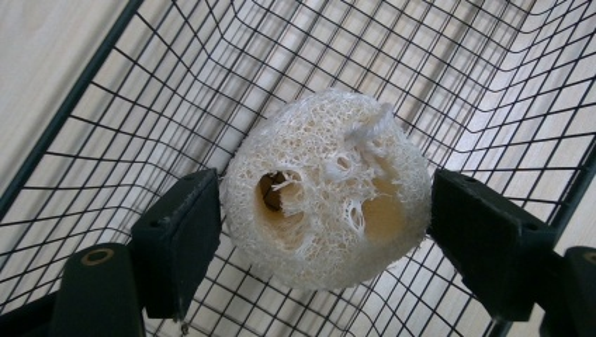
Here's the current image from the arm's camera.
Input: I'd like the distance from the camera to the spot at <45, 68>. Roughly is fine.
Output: 163 millimeters.
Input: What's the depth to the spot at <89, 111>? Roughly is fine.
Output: The spot at <89, 111> sits about 164 millimeters away.
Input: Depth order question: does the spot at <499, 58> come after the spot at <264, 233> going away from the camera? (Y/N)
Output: Y.
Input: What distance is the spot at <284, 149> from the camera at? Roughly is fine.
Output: About 72 millimeters from the camera.
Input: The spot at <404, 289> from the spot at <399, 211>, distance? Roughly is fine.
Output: Roughly 115 millimeters in a straight line.
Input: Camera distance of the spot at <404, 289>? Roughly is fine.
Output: Somewhere near 169 millimeters.
